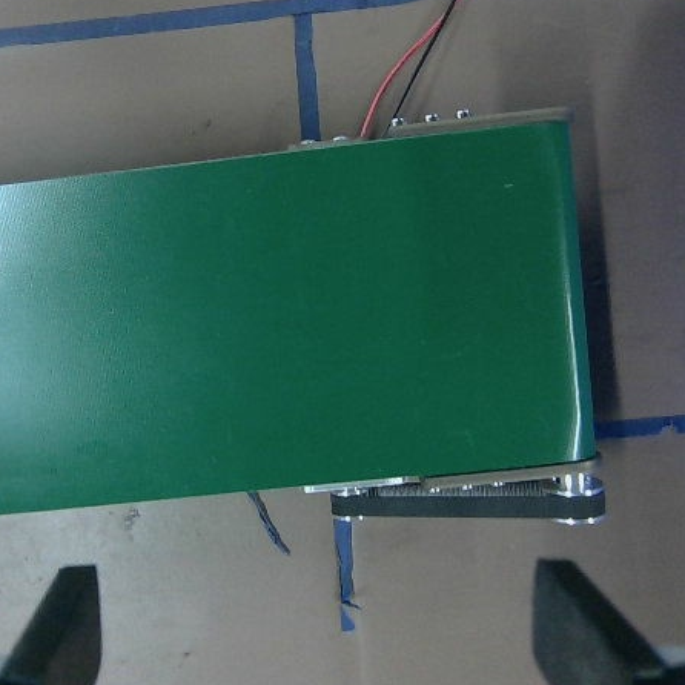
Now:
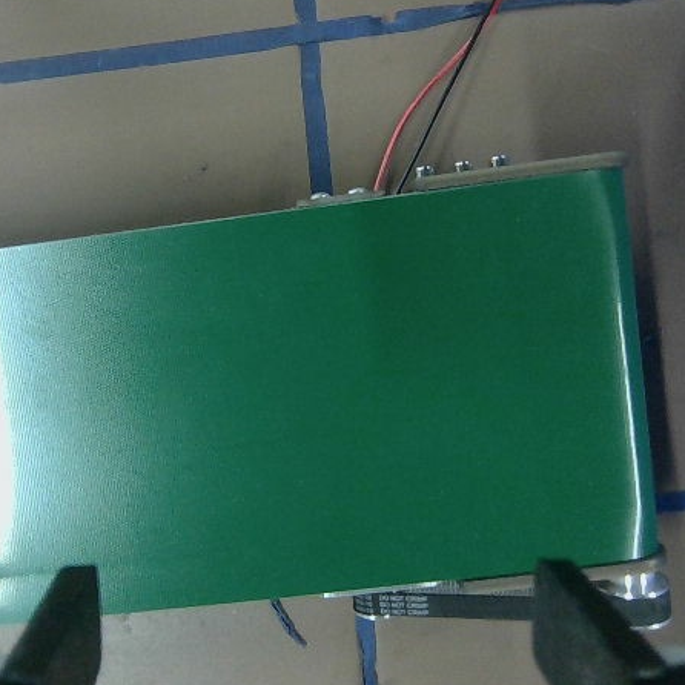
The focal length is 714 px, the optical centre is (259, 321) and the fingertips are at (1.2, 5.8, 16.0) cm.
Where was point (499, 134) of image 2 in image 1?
[470, 95]
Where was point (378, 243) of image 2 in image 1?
[358, 181]
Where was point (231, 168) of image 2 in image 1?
[231, 123]
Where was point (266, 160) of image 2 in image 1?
[263, 117]
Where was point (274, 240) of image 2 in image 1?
[267, 176]
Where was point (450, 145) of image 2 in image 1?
[427, 103]
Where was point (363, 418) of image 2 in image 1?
[341, 333]
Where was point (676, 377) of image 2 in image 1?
[621, 318]
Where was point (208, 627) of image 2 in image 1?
[202, 536]
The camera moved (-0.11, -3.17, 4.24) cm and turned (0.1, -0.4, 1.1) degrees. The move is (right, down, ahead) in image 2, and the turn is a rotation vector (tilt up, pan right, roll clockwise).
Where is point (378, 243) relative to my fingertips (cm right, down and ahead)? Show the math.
Same point in image 1: (358, 181)
Lens distortion: small
Without the rotation = (358, 181) rotated by (-0.1, 0.4, -1.1) degrees = (360, 180)
Shift in y = 180 - 243 = -63 px
Pixels from centre = 180 - 321 = -141 px
Depth = (focal length * move down - pixels from centre * move ahead) / shift = (714 * (-3.17) - (-141) * 4.24) / (-63) = (-2263.38 - (-597.84)) / (-63) = -1665.54 / (-63) = 26.4 cm
Right of the camera = (x - centre x) * depth / focal length = (378 - 259) * 26.4 / 714 = 4.4 cm
Down from the camera = (y - centre y) * depth / focal length = (243 - 321) * 26.4 / 714 = -2.9 cm
From the fingertips = (right, down, depth) - fingertips = (4.4, -2.9, 26.4) - (1.2, 5.8, 16.0) = (3.2, -8.7, 10.4) cm
If I closed now, would that point be between the fingertips? no
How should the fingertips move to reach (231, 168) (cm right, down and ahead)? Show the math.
Same point in image 1: (231, 123)
Lens distortion: small
Without the rotation = (231, 123) rotated by (-0.1, 0.4, -1.1) degrees = (232, 125)
Shift in y = 125 - 168 = -43 px
Pixels from centre = 125 - 321 = -196 px
Depth = (focal length * move down - pixels from centre * move ahead) / shift = (714 * (-3.17) - (-196) * 4.24) / (-43) = (-2263.38 - (-831.04)) / (-43) = -1432.34 / (-43) = 33.3 cm
Right of the camera = (x - centre x) * depth / focal length = (231 - 259) * 33.3 / 714 = -1.3 cm
Down from the camera = (y - centre y) * depth / focal length = (168 - 321) * 33.3 / 714 = -7.1 cm
From the fingertips = (right, down, depth) - fingertips = (-1.3, -7.1, 33.3) - (1.2, 5.8, 16.0) = (-2.5, -12.9, 17.3) cm
If I closed now, would that point be between the fingertips? no
